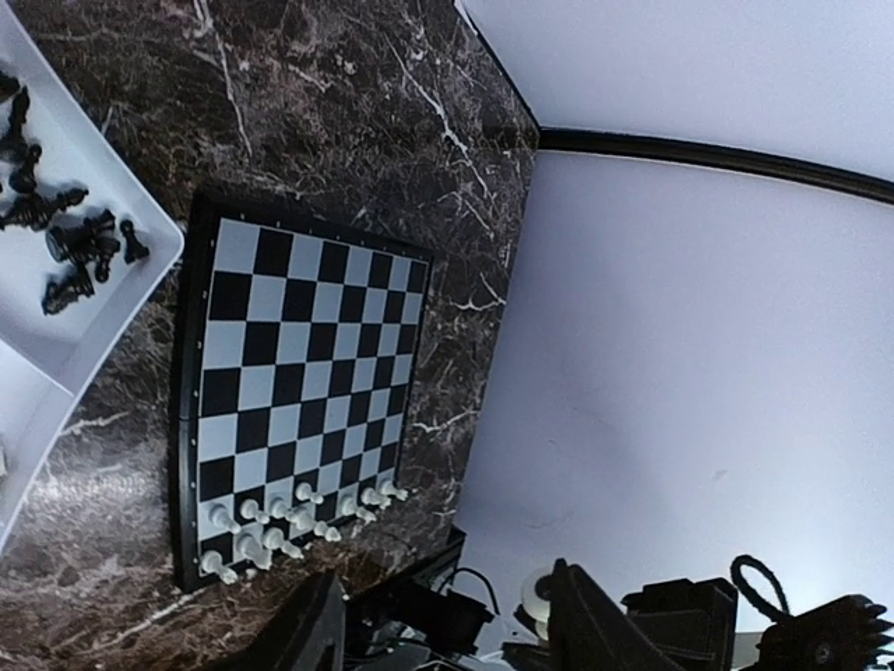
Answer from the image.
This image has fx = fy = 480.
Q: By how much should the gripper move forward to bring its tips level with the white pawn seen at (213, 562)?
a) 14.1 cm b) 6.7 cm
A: a)
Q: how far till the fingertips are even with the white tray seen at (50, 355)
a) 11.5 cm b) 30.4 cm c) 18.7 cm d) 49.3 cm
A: a)
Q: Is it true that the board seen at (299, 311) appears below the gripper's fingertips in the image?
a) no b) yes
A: a)
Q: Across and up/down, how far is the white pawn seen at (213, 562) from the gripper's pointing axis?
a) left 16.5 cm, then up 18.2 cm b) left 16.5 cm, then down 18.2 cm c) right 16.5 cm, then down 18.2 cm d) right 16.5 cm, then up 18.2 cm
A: b)
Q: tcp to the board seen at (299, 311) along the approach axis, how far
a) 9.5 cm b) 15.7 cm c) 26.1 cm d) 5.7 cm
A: c)
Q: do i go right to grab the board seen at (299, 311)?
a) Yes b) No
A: b)
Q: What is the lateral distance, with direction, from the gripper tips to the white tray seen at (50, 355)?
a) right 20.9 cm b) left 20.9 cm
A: b)
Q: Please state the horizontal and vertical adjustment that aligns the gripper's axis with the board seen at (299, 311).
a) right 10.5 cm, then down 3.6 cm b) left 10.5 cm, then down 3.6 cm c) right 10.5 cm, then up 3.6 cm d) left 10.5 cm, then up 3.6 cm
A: b)
